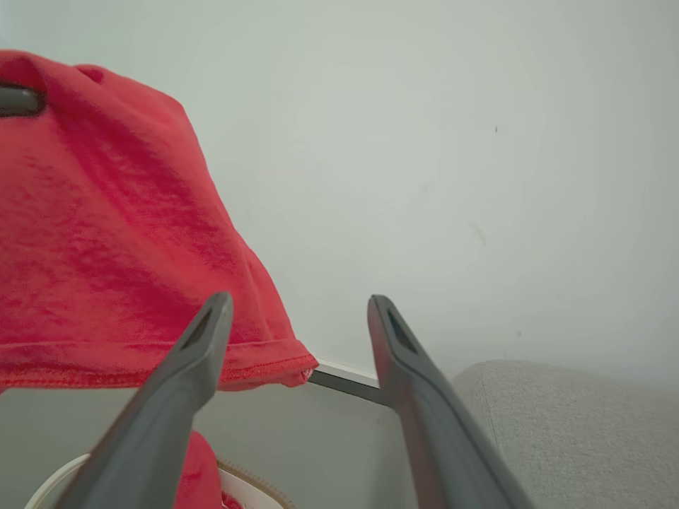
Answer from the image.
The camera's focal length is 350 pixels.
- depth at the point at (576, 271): 616 millimetres
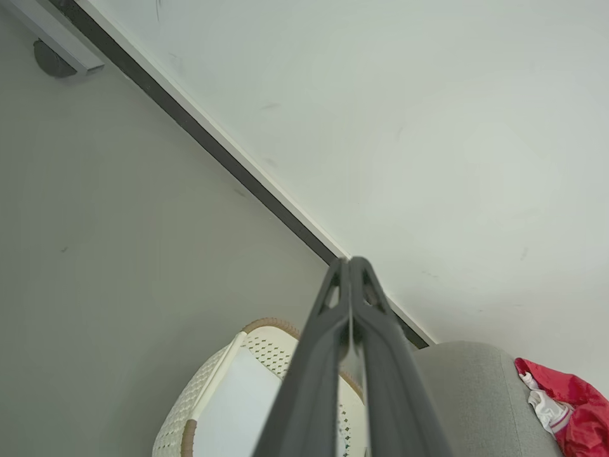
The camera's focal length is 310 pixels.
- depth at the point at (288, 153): 714 millimetres
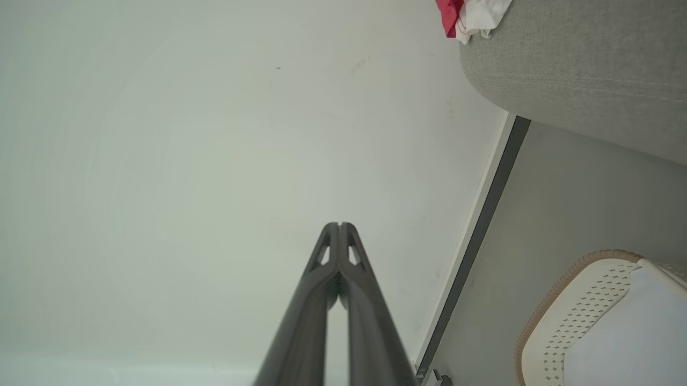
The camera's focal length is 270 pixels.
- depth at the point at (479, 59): 290 millimetres
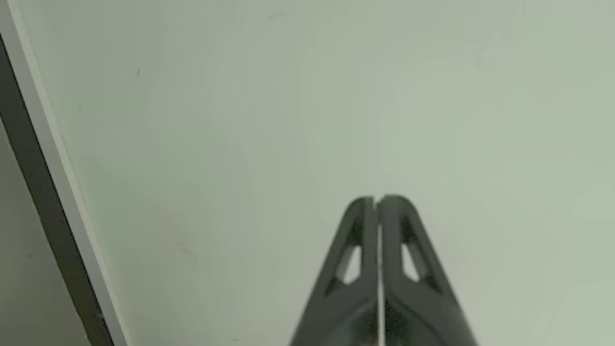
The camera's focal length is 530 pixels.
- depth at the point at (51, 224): 840 millimetres
